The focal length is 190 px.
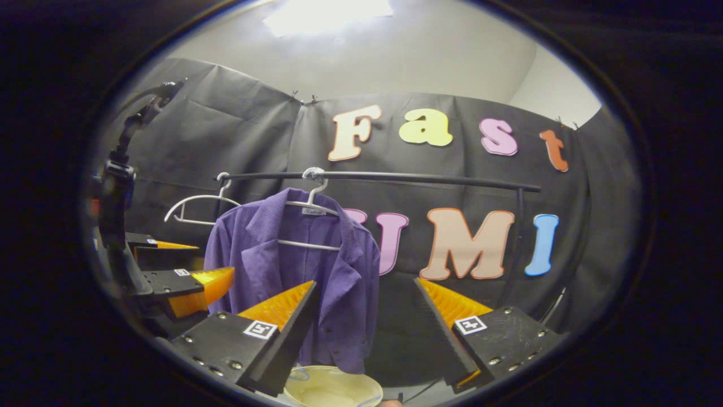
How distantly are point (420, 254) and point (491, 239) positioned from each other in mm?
278

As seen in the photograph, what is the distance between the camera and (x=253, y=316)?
73 millimetres

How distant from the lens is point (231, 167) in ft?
1.99

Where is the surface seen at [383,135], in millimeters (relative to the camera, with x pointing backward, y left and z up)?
(-770, -94, 377)

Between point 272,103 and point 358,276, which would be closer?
point 358,276

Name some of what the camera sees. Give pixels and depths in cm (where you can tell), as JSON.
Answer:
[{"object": "empty white hanger", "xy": [197, 206]}, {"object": "cream laundry hamper", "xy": [332, 388]}, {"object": "black rail", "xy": [395, 177], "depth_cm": 36.0}, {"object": "purple ribbed jacket", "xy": [294, 271], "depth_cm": 33.9}]

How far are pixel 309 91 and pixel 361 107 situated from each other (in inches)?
17.48

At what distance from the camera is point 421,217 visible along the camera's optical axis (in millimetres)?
633

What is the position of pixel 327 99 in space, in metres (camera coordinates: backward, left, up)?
(-0.971, 0.230, 0.807)

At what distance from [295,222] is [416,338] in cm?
69.9

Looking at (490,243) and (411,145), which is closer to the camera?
(490,243)

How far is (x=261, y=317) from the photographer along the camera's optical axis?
0.245 feet

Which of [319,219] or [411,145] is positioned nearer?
[319,219]

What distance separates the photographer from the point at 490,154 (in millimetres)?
588

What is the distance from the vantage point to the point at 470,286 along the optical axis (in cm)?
51.9

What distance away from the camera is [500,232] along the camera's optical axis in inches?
20.08

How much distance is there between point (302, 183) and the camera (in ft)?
2.73

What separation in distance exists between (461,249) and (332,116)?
99.3cm
